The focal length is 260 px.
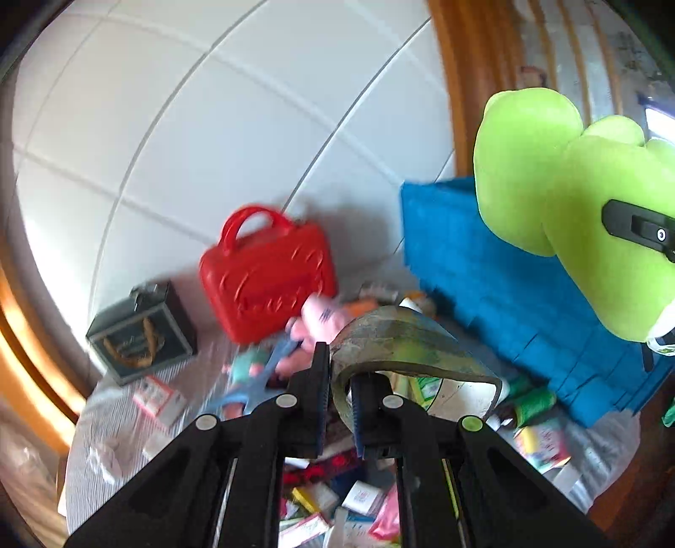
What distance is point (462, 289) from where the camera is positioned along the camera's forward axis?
1.388 feet

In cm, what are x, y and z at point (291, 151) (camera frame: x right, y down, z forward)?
(-11.7, -34.4, 59.7)

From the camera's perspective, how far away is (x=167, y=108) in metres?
0.400

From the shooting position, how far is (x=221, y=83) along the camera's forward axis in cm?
43.3

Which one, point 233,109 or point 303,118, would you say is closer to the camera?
point 233,109

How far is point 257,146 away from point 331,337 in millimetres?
487

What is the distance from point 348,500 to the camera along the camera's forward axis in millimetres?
235

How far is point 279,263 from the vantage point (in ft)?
1.716

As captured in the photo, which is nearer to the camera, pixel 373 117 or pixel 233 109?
pixel 233 109

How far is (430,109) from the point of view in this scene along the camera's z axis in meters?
0.709

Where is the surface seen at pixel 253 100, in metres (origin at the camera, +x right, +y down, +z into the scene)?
(-0.203, -0.453, 0.491)

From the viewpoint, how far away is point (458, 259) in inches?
16.11

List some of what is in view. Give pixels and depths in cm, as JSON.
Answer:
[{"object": "flattened tape roll", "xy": [416, 352], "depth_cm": 10.7}, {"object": "red toy case", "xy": [265, 274], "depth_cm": 51.8}, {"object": "dark gift box", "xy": [139, 332], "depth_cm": 47.5}, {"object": "pink plush", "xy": [320, 320], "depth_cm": 42.7}, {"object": "blue crate", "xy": [498, 287], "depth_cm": 34.2}]

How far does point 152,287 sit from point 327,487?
1.835 ft

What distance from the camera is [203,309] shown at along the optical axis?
2.152 ft

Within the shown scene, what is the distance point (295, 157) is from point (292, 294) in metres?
0.355

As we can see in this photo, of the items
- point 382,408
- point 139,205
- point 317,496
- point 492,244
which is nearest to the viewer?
point 382,408

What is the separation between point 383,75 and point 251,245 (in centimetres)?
65.1
